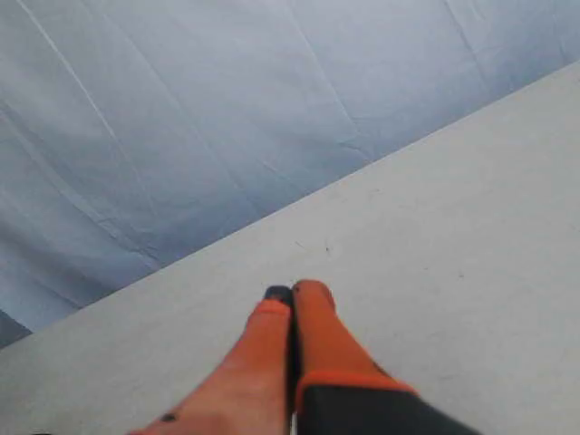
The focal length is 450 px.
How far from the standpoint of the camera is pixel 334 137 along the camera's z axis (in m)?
0.74

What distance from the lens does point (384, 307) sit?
15.86 inches

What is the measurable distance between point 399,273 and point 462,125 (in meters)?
0.28

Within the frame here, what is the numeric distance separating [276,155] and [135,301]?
32.6 centimetres

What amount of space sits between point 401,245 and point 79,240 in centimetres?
65.7

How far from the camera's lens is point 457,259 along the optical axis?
0.41 m

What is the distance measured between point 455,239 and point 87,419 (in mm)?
442

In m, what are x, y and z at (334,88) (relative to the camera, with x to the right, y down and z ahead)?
(0.072, -0.174, 0.701)

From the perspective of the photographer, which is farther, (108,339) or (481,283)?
(108,339)

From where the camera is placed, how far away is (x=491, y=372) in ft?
0.99

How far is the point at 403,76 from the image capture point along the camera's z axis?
688mm

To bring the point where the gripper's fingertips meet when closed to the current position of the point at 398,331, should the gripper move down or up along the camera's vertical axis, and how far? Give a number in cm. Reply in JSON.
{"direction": "down", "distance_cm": 7.6}

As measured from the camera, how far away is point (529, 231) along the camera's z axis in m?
0.39

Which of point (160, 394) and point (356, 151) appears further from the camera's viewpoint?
point (356, 151)

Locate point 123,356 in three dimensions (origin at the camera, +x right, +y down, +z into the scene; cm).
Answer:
(-21.2, 20.2, 57.8)

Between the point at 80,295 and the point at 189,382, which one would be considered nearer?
the point at 189,382

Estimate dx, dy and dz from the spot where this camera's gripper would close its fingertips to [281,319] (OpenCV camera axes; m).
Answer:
(-0.003, -0.008, -0.026)

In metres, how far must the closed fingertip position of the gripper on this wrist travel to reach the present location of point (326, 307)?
0.03

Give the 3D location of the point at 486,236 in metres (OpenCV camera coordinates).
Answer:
(0.181, 0.034, 0.413)

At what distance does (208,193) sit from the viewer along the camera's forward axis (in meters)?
0.81

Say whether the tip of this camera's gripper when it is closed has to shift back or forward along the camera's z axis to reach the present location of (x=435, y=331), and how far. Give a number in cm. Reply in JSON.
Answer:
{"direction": "forward", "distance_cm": 23.3}

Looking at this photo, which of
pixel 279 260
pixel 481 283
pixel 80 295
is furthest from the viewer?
pixel 80 295

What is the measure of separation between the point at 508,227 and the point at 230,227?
546 mm

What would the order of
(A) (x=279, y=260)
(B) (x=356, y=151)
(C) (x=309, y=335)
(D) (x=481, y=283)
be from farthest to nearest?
(B) (x=356, y=151), (A) (x=279, y=260), (D) (x=481, y=283), (C) (x=309, y=335)

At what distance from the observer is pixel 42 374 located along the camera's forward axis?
2.136 ft

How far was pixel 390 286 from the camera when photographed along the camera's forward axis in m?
0.42

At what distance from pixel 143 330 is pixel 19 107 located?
1.366 ft
